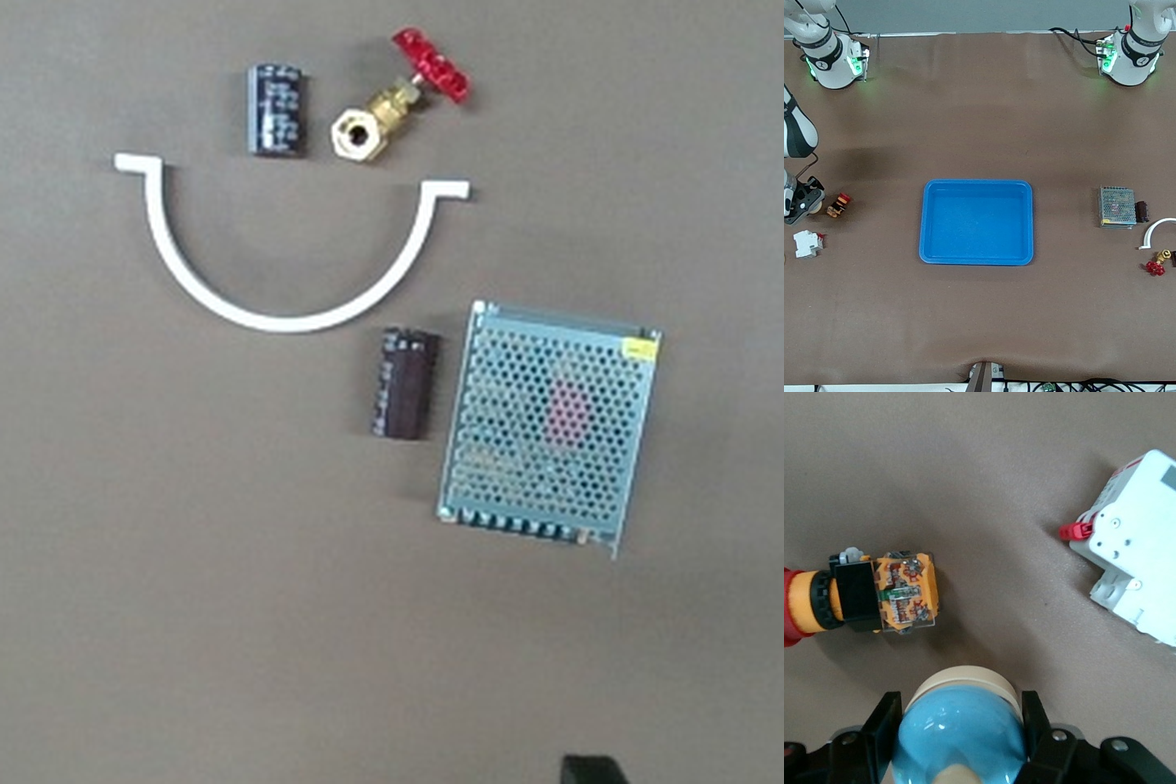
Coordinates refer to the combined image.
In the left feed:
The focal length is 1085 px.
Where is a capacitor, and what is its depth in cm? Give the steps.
Pixel: (405, 380)
Edge pixels: (398, 440), (412, 331)
Apparent size = √((412 - 398)² + (440 - 331)²) = 110 px
Actual size ≈ 6.2 cm
Depth = focal length × actual size / apparent size = 1085 × 6.2 / 110 = 61.2 cm
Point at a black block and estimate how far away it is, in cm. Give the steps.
Pixel: (280, 107)
Edge pixels: (276, 65), (276, 157)
Apparent size = 157 - 65 = 92 px
Actual size ≈ 4.9 cm
Depth = focal length × actual size / apparent size = 1085 × 4.9 / 92 = 57.8 cm
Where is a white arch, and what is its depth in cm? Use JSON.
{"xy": [288, 324], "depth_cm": 61.3}
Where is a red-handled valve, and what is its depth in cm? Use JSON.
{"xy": [405, 96], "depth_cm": 58.5}
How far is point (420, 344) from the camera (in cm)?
60.7
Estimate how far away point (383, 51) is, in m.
0.609
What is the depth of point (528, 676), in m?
0.656
